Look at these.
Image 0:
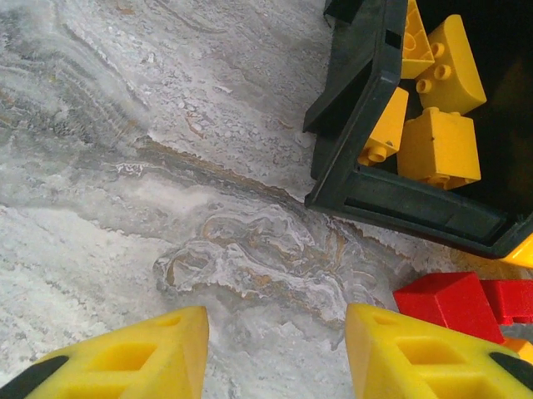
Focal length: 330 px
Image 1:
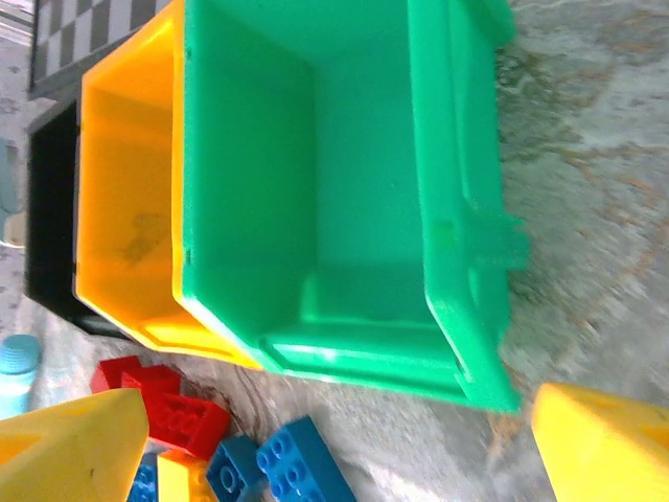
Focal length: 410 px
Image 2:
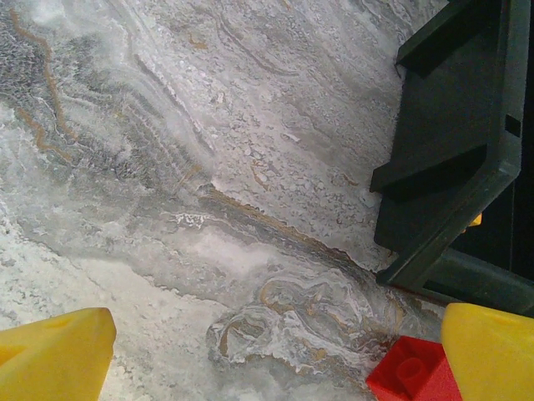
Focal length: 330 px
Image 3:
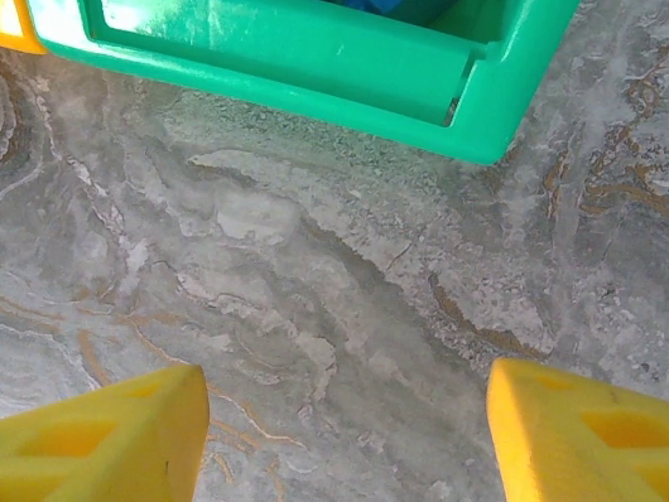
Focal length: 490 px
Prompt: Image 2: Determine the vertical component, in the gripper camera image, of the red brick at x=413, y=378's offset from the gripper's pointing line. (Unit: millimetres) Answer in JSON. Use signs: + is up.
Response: {"up_mm": -57}

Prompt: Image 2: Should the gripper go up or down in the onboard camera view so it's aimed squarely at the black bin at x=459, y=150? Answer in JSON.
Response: {"answer": "up"}

